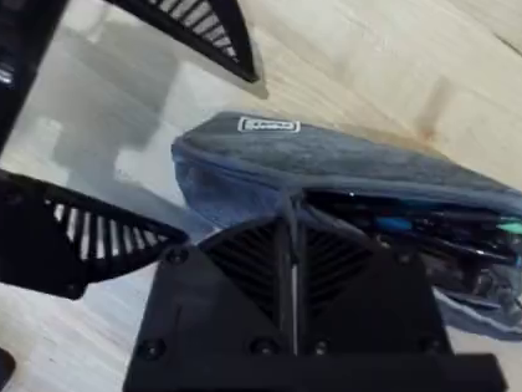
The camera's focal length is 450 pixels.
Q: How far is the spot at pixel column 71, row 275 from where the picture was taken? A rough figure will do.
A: 21 cm.
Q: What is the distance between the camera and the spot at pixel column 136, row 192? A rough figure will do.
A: 32 cm.
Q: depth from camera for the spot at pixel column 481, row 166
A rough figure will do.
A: 31 cm.
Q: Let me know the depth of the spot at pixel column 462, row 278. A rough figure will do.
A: 25 cm.
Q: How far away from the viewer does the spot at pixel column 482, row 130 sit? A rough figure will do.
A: 31 cm.
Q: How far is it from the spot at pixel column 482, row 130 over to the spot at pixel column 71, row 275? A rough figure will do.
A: 27 cm.
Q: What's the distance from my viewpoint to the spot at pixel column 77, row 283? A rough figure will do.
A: 21 cm.
